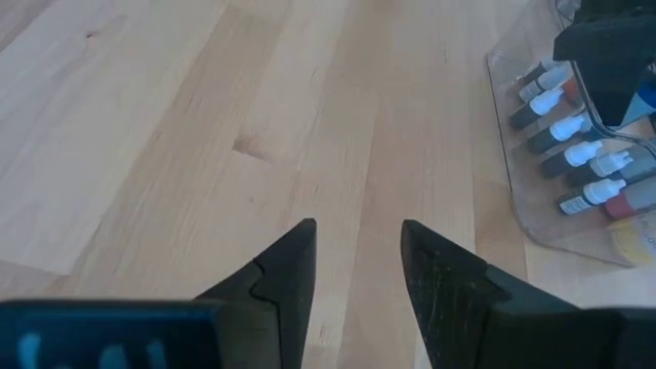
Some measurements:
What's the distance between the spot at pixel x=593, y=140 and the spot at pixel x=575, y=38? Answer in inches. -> 3.9 inches
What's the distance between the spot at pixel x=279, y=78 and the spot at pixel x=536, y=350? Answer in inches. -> 9.5 inches
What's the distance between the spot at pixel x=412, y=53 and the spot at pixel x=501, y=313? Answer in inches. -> 12.4 inches
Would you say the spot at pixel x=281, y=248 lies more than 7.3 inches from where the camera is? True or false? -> false
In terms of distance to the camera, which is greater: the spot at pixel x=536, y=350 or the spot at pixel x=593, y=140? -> the spot at pixel x=593, y=140
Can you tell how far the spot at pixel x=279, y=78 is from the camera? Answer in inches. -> 10.0 inches
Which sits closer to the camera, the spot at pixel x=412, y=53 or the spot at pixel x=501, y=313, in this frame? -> the spot at pixel x=501, y=313
